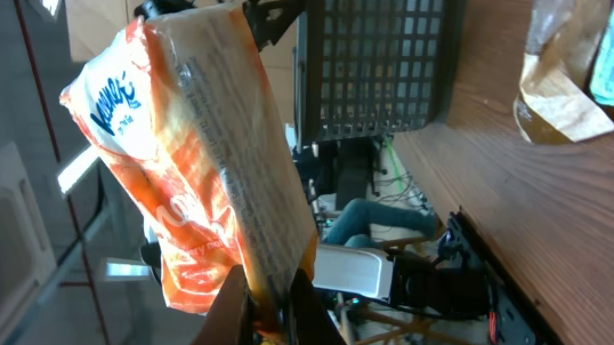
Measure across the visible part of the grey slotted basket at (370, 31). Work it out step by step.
Actual size ≈ 24.7 cm
Edges: (300, 41), (441, 44)
Size in the image = √((441 − 300)² + (44 − 41)²) = 141 px
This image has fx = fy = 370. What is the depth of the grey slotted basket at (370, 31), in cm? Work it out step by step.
Depth = focal length × actual size ÷ size in the image = 370 × 24.7 ÷ 141 = 64.8 cm
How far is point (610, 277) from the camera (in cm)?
34.3
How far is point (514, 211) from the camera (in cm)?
48.2
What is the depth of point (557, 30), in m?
0.34
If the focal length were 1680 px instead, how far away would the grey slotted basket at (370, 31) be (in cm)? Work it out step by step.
Depth = focal length × actual size ÷ size in the image = 1680 × 24.7 ÷ 141 = 294.3 cm
